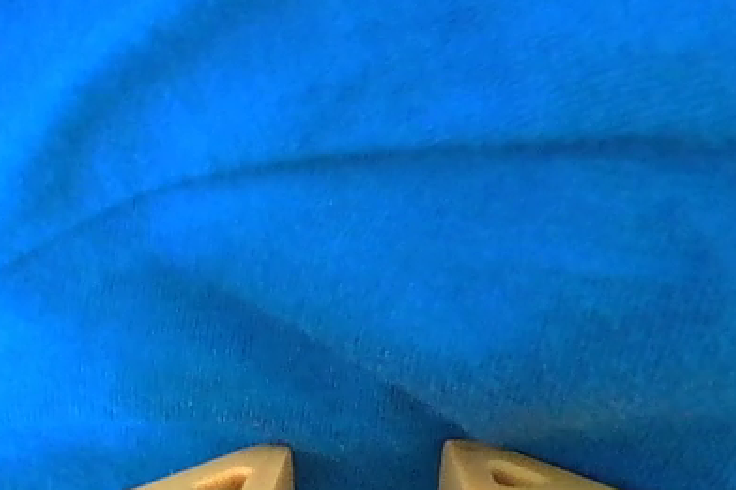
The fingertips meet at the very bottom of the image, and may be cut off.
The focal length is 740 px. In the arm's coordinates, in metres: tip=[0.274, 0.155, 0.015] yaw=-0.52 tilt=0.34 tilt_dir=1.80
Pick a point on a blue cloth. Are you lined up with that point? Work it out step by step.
Blue cloth: pixel (359, 115)
Where the gripper would land: (368, 482)
Error right in the picture: about 0.000 m
Error up in the picture: about 0.046 m
Picture right, in the arm's axes = (cos(yaw), sin(yaw)) = (cos(-0.52), sin(-0.52)) = (0.868, -0.497)
Picture up, in the arm's axes = (-sin(yaw), cos(yaw)) = (0.497, 0.868)
Move = error right * picture right + error up * picture up = 0.000 * (0.868, -0.497) + 0.046 * (0.497, 0.868) = (0.023, 0.040) m
Target = tip + move = (0.274, 0.155) + (0.023, 0.040) = (0.297, 0.195) m
Length of the move = sqrt(0.023^2 + 0.040^2) = 0.046 m
Lined up (within 0.02 m)? 0.046 >= 0.02, so no
